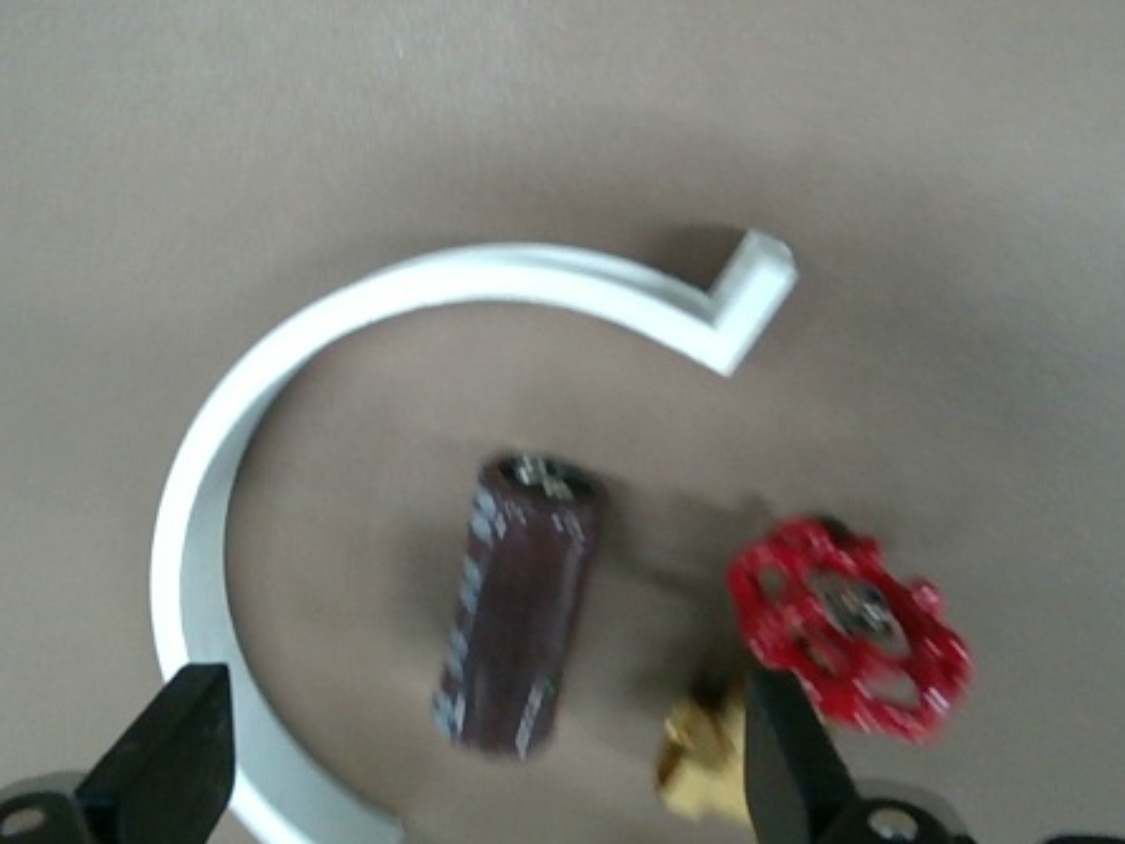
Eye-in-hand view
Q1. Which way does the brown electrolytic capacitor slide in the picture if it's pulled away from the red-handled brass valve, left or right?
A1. left

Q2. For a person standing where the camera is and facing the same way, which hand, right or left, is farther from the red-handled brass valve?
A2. left

